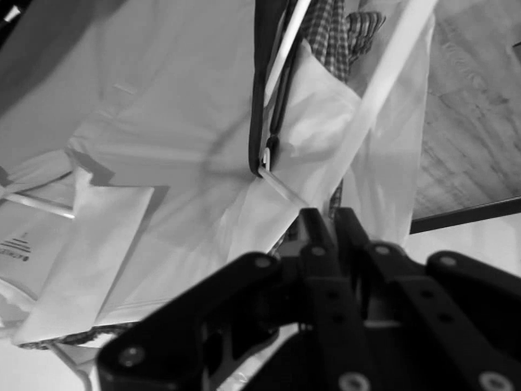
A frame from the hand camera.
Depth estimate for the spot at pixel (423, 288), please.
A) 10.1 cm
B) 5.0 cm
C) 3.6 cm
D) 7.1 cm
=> A
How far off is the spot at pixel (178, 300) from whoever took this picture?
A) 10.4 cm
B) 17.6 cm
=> A
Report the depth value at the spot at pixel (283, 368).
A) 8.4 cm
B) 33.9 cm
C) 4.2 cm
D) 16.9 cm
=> A
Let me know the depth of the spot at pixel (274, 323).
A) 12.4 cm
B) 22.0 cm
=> A
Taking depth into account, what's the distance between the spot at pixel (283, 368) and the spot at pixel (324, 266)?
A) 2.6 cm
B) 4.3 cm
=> B
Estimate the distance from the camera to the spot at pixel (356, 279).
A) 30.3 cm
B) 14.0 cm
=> B
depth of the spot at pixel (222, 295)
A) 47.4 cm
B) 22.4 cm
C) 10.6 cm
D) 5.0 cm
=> C
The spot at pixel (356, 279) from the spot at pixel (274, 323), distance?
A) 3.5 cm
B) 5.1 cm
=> A
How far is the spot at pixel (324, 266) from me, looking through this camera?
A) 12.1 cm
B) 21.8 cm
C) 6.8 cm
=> A
